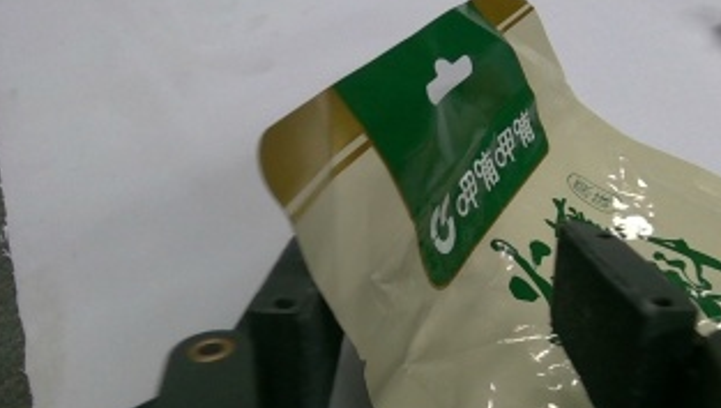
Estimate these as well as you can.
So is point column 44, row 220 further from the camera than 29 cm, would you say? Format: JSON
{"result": false}
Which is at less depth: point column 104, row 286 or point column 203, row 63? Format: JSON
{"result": "point column 104, row 286"}
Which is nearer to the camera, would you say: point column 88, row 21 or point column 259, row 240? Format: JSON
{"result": "point column 259, row 240"}
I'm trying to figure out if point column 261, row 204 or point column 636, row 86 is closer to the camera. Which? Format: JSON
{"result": "point column 261, row 204"}
